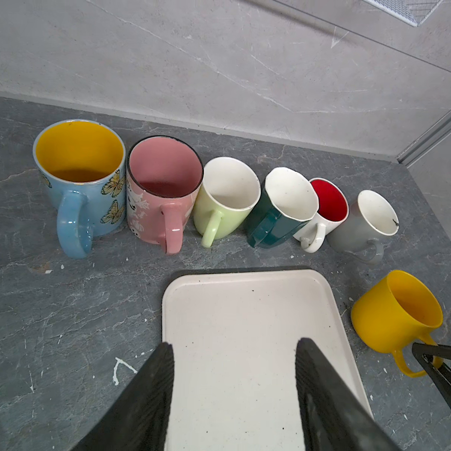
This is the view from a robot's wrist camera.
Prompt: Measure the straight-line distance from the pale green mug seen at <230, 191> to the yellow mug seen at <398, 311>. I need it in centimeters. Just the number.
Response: 27.3

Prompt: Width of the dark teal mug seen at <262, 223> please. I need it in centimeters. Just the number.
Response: 6.8

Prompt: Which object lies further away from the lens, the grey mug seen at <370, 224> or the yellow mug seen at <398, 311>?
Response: grey mug

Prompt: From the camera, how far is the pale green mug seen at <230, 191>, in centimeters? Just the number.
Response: 37.8

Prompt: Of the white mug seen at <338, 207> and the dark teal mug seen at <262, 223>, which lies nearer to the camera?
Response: dark teal mug

